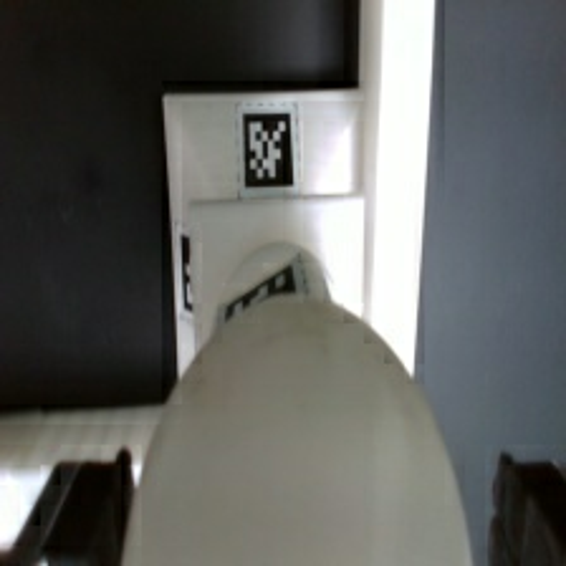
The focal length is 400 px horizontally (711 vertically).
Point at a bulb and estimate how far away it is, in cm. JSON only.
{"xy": [304, 418], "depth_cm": 6.2}
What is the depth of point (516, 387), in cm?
22.3
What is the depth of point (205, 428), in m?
0.064
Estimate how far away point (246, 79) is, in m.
0.179
